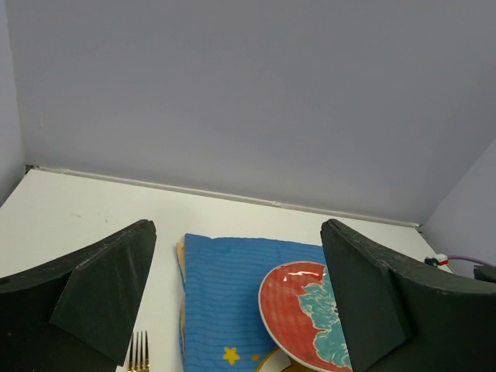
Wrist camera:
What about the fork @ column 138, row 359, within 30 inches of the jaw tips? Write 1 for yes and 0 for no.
1
